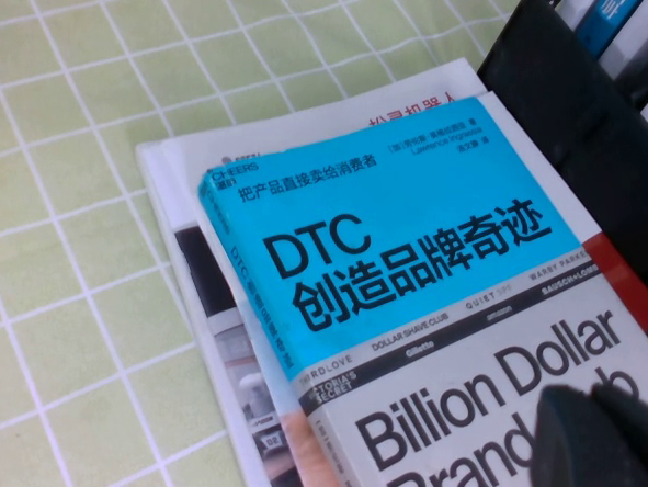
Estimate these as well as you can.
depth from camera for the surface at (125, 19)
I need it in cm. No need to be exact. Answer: 42 cm
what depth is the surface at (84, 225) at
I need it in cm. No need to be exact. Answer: 35 cm
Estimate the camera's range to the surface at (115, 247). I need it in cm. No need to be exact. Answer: 35 cm
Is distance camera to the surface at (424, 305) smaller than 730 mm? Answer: yes
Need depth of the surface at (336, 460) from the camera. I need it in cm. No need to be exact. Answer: 28 cm
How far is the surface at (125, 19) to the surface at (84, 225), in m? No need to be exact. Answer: 0.15 m
